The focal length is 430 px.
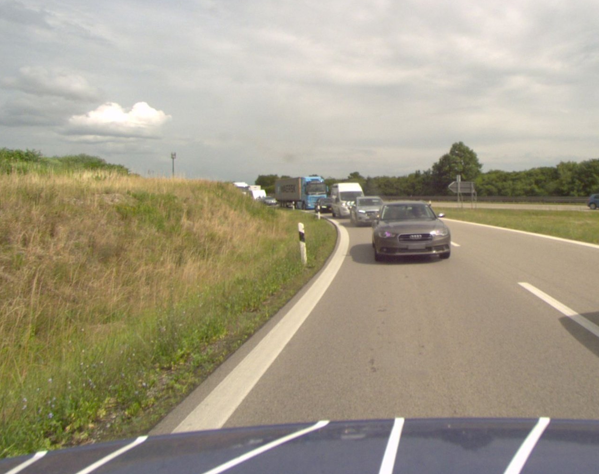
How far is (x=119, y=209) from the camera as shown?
13547mm

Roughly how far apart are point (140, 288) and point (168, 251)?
2.74 m

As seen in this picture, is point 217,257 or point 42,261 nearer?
point 42,261

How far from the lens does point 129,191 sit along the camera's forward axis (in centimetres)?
1692

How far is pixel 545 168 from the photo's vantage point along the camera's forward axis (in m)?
67.8

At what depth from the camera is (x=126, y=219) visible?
13136 millimetres

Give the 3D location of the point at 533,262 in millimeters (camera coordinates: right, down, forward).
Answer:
(5654, 653, 9377)

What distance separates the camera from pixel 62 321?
7684mm

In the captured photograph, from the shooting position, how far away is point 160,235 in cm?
1352

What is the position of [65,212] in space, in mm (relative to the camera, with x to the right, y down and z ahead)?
(-5214, -634, 11710)

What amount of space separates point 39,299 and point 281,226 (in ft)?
57.1

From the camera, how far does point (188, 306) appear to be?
28.7ft

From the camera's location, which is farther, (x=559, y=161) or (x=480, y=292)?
(x=559, y=161)

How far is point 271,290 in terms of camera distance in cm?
812

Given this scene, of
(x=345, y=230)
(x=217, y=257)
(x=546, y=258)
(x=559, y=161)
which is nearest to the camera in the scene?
(x=546, y=258)

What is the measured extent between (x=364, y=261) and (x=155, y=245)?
5540 millimetres

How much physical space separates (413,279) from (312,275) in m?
2.51

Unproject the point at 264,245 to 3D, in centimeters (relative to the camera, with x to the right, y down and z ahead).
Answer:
(-114, 29, 1887)

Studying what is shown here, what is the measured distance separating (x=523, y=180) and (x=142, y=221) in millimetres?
71407

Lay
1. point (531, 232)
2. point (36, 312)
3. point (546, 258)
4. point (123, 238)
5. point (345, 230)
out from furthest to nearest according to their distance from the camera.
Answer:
point (345, 230) → point (531, 232) → point (123, 238) → point (546, 258) → point (36, 312)

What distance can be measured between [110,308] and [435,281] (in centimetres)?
588

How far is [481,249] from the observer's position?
12094mm

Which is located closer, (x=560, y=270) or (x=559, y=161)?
(x=560, y=270)
